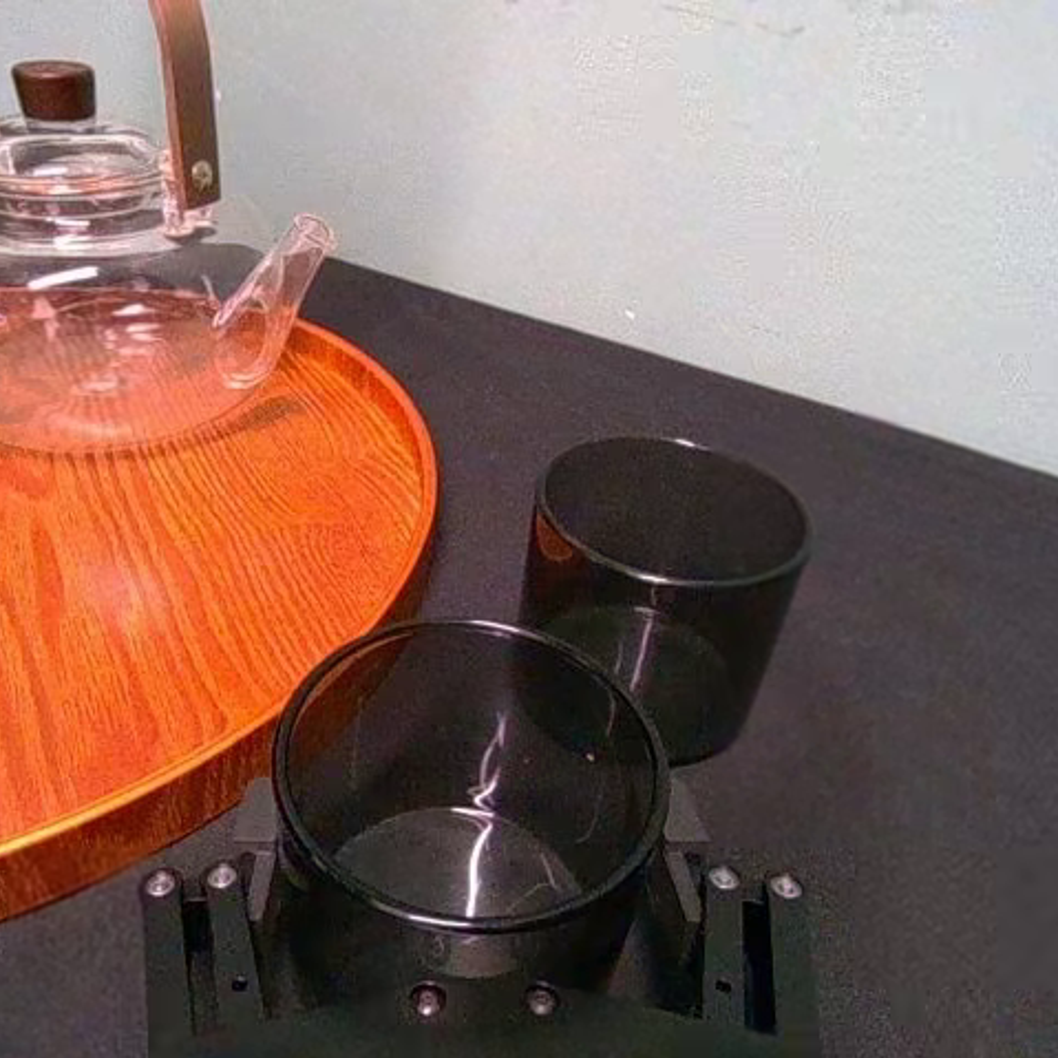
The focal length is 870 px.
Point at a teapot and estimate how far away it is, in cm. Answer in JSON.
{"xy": [89, 299], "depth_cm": 28.5}
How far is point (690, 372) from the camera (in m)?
0.406
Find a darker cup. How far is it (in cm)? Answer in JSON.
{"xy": [668, 551], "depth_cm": 24.7}
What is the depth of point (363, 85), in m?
0.467
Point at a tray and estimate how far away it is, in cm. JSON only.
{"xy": [12, 663], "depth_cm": 23.0}
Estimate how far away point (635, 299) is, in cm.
43.0
